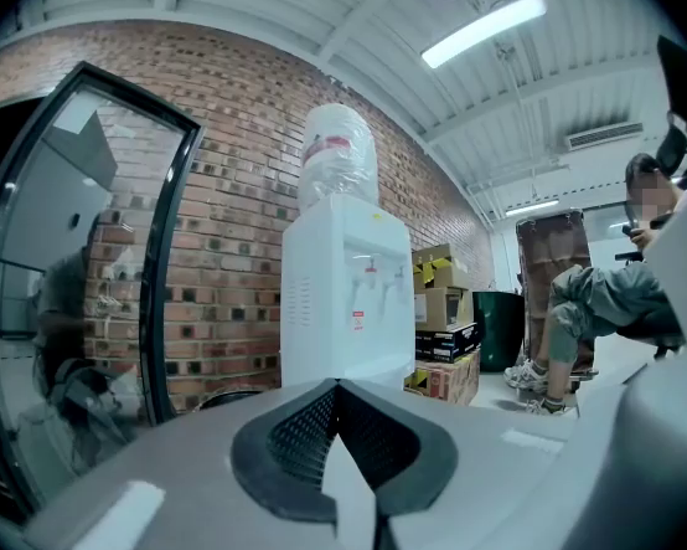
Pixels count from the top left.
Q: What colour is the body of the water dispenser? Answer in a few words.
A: White
Q: If you stretched a string from the dispenser near (340, 306) straight to pixel (242, 414), how long would it be (centimetres)?
A: 30.2
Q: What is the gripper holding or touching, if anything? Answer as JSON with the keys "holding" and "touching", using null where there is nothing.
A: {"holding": null, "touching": null}
Q: Which has the larger depth value, the dispenser near (340, 306) or pixel (453, 356)?
A: pixel (453, 356)
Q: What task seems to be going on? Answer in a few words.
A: Unclear; gripper facing a water dispenser
Q: What's the depth to pixel (430, 169) (centimetres)?
A: 205.2
Q: Depth reading at pixel (432, 252) (centimetres)?
A: 96.6
